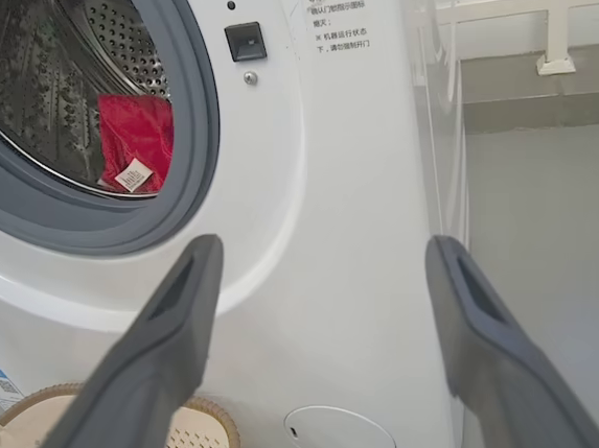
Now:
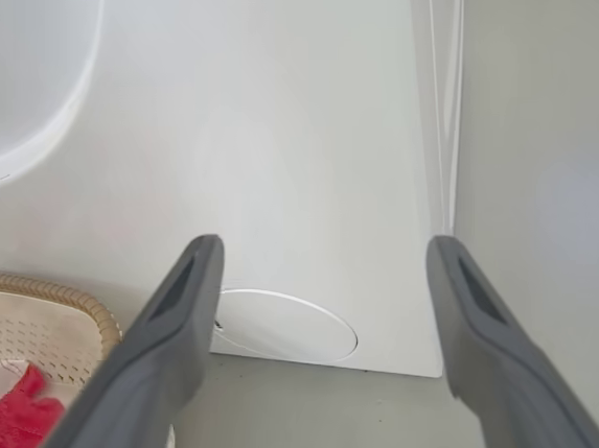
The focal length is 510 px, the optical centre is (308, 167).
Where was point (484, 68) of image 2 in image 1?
[489, 242]
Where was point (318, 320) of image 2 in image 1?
[373, 430]
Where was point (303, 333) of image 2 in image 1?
[361, 441]
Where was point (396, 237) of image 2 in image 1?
[427, 371]
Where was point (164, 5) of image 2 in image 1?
[317, 248]
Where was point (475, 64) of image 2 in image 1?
[481, 238]
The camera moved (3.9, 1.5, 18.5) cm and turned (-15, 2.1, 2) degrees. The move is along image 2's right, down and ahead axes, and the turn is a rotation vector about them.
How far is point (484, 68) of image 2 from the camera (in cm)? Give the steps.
Match in image 1: (489, 242)
Lens distortion: small
Corrected for the turn = (489, 242) rotated by (15, -2.1, -2) degrees = (468, 102)
Disparity in y = 102 - 68 = 34 px
Pixels from centre = 102 - 167 = -65 px
Depth = (focal length * move down - pixels from centre * move ahead) / disparity = (510 * 1.5 - (-65) * 18.5) / 34 = (765 - (-1202.5)) / 34 = 1967.5 / 34 = 57.9 cm
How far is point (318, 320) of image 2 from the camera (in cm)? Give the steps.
Match in image 1: (373, 430)
Lens distortion: small
Corrected for the turn = (373, 430) rotated by (15, -2.1, -2) degrees = (355, 276)
Disparity in y = 276 - 320 = -44 px
Pixels from centre = 276 - 167 = 109 px
Depth = (focal length * move down - pixels from centre * move ahead) / disparity = (510 * 1.5 - 109 * 18.5) / (-44) = (765 - 2016.5) / (-44) = -1251.5 / (-44) = 28.4 cm
